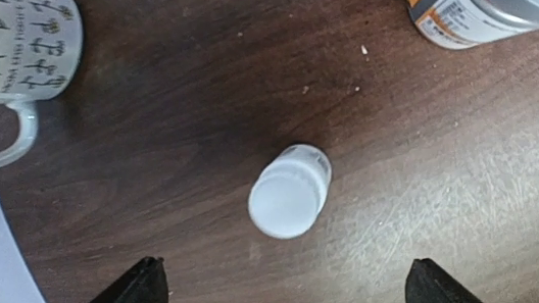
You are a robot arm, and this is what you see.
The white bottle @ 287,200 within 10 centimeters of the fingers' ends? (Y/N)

Y

